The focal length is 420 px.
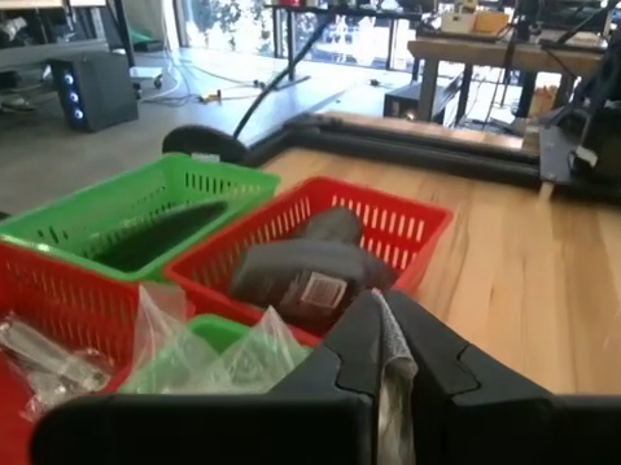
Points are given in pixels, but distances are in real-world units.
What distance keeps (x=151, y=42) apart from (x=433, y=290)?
217.17 inches

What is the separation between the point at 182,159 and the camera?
1.193ft

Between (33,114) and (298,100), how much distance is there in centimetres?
220.3

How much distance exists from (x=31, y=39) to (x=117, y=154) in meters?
1.10

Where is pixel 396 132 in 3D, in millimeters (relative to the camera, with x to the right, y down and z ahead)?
(116, -134, 557)

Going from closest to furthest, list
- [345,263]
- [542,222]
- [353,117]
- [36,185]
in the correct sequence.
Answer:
[345,263] → [542,222] → [353,117] → [36,185]

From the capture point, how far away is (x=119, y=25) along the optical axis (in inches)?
151.44

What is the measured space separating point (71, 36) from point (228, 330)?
3.91m

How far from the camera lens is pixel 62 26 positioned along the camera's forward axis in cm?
325.5

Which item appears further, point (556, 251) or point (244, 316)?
point (556, 251)

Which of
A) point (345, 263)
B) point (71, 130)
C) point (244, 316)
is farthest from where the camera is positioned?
point (71, 130)

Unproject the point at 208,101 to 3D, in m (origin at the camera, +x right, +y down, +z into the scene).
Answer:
(-0.940, -1.216, 4.003)

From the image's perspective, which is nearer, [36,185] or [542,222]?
[542,222]

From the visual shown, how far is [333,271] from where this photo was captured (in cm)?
21.8

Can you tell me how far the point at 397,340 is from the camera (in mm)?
82

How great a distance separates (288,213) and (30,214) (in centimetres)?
16.0

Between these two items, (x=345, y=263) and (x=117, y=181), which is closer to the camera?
(x=345, y=263)

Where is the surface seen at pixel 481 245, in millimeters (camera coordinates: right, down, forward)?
(146, 11, 346)

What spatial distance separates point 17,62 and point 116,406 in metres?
3.64

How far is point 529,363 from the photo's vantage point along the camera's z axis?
0.23 m

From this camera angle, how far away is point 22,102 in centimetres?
347.8

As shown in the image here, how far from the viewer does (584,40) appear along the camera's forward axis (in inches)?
61.97

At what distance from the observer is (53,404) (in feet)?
0.69
